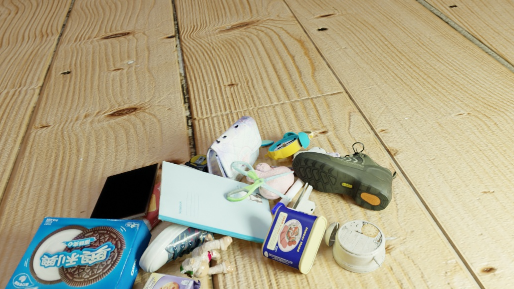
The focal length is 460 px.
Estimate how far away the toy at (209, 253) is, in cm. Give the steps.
Opposite edges: (180, 272), (229, 263)
Physical size parallel to the image plane ~ 9.5 cm
Size in pixels = sqrt((229 - 180)**2 + (272 - 263)**2) = 50 px
Distance = focal length * physical size / size in pixels = 460 * 9.5 / 50 = 87.4 cm
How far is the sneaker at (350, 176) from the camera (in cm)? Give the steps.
Opposite edges: (293, 158), (392, 195)
Physical size parallel to the image plane ~ 24.2 cm
Size in pixels = sqrt((392 - 293)**2 + (195 - 158)**2) = 106 px
Distance = focal length * physical size / size in pixels = 460 * 24.2 / 106 = 105.0 cm
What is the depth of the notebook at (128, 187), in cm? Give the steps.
Opposite edges: (90, 217), (158, 164)
Physical size parallel to the image plane ~ 20.2 cm
Size in pixels = sqrt((158 - 90)**2 + (217 - 164)**2) = 86 px
Distance = focal length * physical size / size in pixels = 460 * 20.2 / 86 = 108.0 cm
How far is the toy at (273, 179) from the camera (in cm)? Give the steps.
Opposite edges: (255, 172), (293, 172)
Physical size parallel to the image plane ~ 8.9 cm
Size in pixels = 293 - 255 = 38 px
Distance = focal length * physical size / size in pixels = 460 * 8.9 / 38 = 107.7 cm
